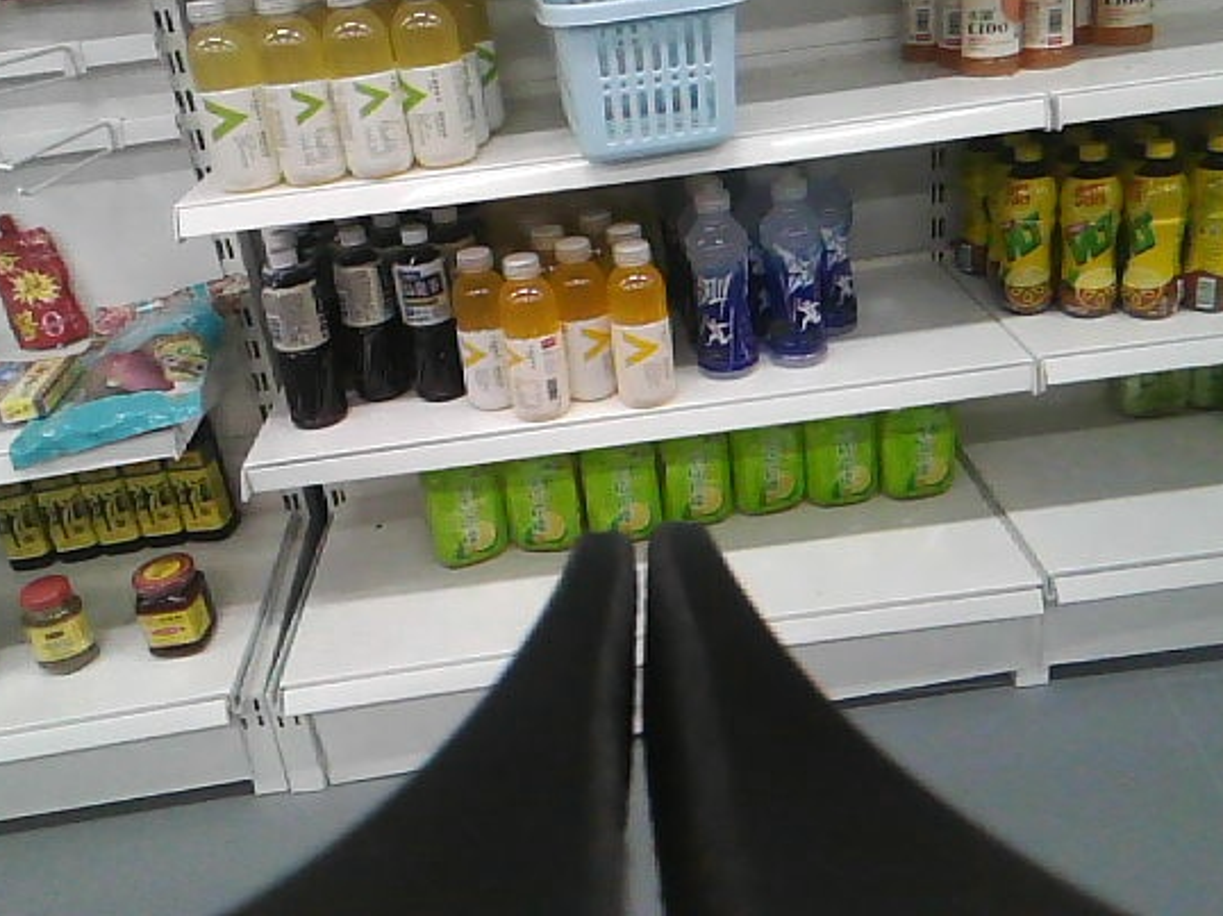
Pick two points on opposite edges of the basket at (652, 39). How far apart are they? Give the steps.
True span ≈ 17.0 cm
Edges: (554, 55), (734, 26)
Apparent span = √((734 - 554)² + (55 - 26)²) = 182 px
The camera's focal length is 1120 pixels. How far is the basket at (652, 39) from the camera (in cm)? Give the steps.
Distance from the camera = focal length · true span / apparent span = 1120 · 17.0 / 182 = 104.6 cm
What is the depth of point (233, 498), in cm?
159.2
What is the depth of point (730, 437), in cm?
143.8
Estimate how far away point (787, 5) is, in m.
1.428
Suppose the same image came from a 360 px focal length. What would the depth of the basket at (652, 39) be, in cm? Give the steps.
Distance from the camera = focal length · true span / apparent span = 360 · 17.0 / 182 = 33.6 cm
